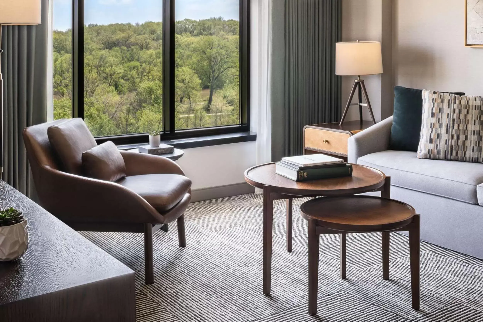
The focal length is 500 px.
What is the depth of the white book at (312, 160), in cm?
259.6
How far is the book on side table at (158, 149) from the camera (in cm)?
359.2
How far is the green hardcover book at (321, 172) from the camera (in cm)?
254.1
